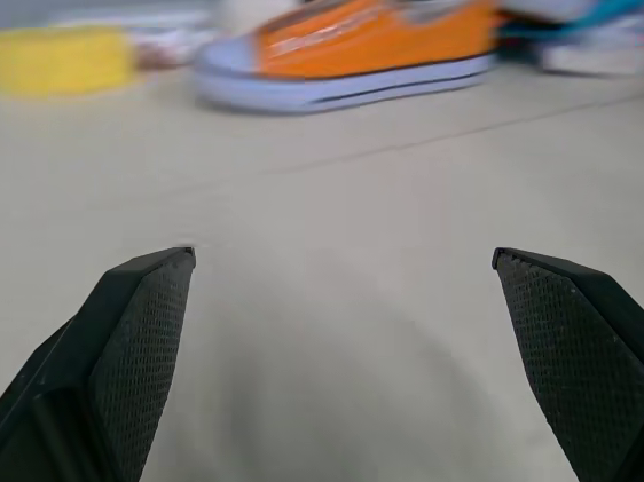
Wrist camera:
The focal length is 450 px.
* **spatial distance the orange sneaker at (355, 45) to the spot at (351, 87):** 0.036 metres
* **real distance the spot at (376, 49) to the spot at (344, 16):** 0.037 metres
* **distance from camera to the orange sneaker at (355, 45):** 0.362 metres
